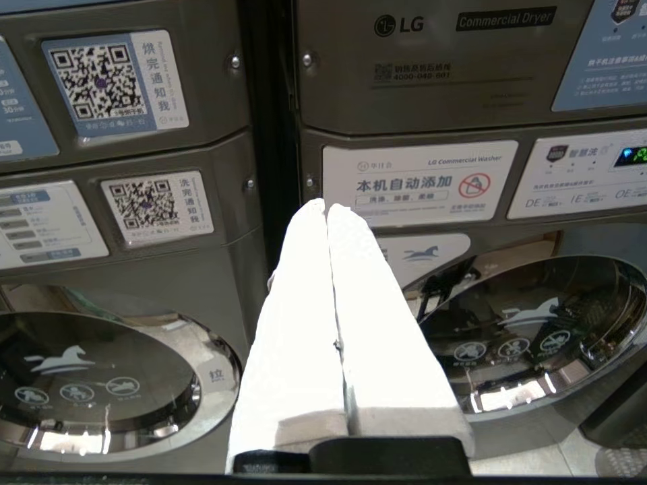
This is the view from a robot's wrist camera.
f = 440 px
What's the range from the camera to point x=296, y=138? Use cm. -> 45.9 centimetres.
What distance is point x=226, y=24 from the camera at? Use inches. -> I'd say 14.1 inches.
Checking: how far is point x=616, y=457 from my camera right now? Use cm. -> Approximately 119.5 centimetres.
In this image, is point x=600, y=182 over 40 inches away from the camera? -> no
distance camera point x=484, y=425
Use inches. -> It's about 38.3 inches away.
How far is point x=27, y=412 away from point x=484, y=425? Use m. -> Estimated: 0.904 metres.
